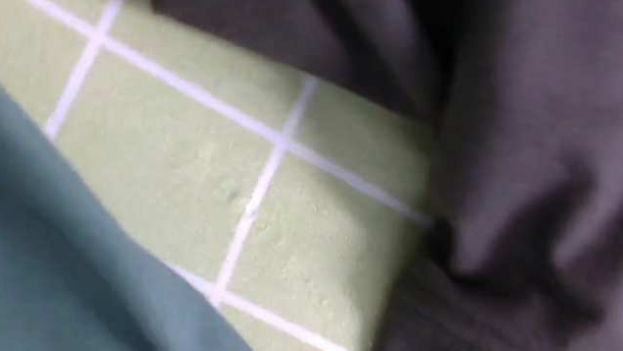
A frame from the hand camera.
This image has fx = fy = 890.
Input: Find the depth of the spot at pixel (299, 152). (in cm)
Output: About 20.3 centimeters.
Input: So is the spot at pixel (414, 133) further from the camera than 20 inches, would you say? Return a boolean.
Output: False
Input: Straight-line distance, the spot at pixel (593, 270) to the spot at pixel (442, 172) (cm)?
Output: About 4.0 centimeters.
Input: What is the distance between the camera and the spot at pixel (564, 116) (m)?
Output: About 0.186 meters.
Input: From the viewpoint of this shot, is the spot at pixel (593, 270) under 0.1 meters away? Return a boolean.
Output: False
